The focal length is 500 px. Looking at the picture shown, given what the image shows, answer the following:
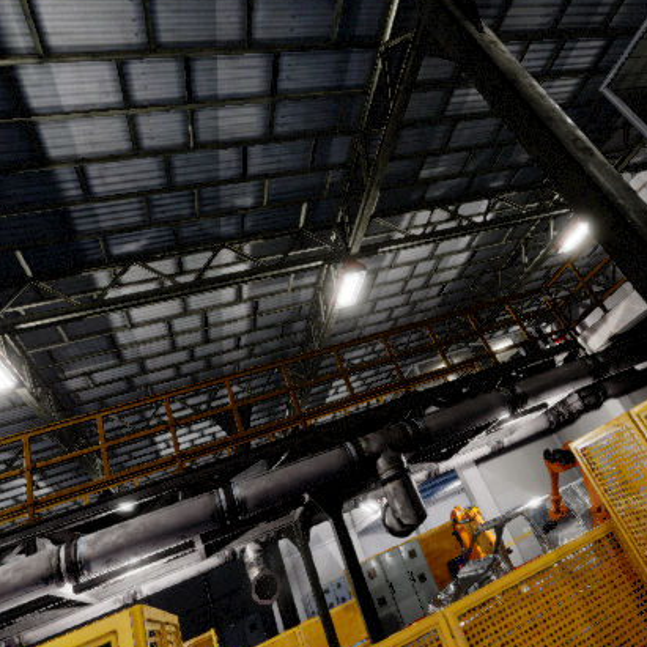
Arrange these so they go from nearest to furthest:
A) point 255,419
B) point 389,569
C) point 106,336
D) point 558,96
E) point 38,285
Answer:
1. point 38,285
2. point 558,96
3. point 106,336
4. point 389,569
5. point 255,419

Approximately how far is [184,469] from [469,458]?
7.95 meters

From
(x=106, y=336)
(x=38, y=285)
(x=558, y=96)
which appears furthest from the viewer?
(x=106, y=336)

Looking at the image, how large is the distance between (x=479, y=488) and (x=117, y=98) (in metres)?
14.2

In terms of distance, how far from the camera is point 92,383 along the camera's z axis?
15161mm

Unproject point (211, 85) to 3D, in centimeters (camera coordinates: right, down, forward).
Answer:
(-181, -390, 794)

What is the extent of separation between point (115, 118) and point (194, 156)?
1.54 metres

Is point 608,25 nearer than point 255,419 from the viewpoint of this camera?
Yes

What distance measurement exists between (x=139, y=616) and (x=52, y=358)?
1231 centimetres

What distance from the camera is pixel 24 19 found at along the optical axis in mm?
6257

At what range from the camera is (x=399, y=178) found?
463 inches

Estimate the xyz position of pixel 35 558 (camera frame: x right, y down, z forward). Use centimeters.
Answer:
(-355, 286, 685)

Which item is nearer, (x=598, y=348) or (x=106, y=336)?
(x=598, y=348)

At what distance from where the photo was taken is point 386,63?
27.0 feet

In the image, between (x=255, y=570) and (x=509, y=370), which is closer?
(x=509, y=370)

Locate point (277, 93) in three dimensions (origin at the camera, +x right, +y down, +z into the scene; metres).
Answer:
(-0.79, -4.05, 8.49)

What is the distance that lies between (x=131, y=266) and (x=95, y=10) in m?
5.75

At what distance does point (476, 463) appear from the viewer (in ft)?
54.0

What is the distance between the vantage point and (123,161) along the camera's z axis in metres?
8.70

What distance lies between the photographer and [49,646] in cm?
232

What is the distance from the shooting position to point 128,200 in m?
9.53

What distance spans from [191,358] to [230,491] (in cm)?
900

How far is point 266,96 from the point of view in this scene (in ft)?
27.7
